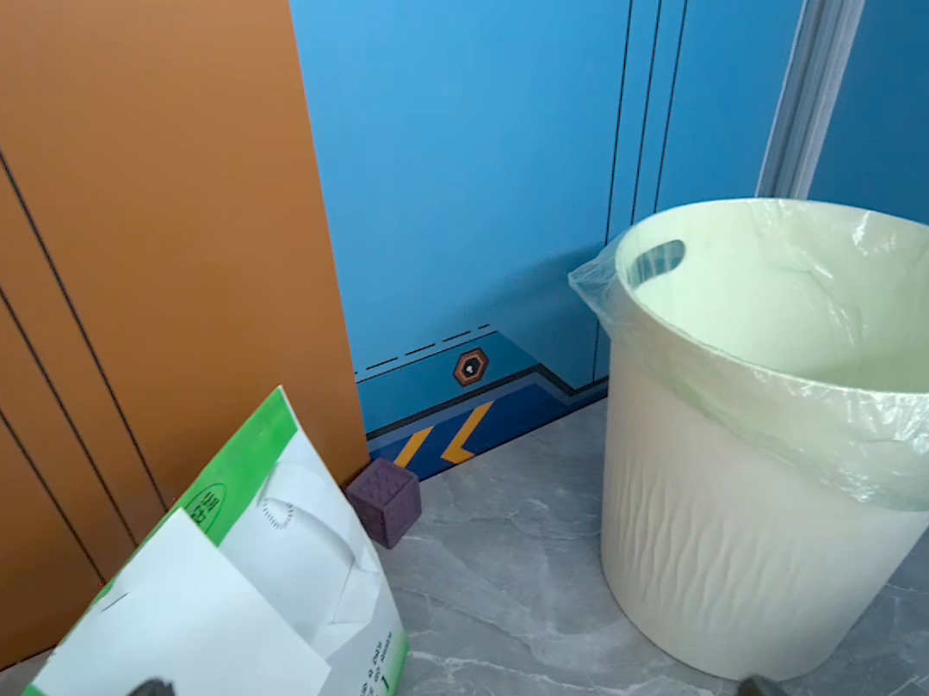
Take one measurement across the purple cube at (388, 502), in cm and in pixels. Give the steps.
Actual size ≈ 7.5 cm
Edge pixels: (359, 474), (412, 524)
Size in the image = √((412 − 359)² + (524 − 474)²) = 73 px
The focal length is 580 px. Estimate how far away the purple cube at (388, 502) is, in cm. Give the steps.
Distance from the camera = focal length × actual size ÷ size in the image = 580 × 7.5 ÷ 73 = 59.6 cm
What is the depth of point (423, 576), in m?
0.578
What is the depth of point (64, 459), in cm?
47.9
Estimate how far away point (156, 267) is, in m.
0.444
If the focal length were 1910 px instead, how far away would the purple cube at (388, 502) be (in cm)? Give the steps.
Distance from the camera = focal length × actual size ÷ size in the image = 1910 × 7.5 ÷ 73 = 196.2 cm
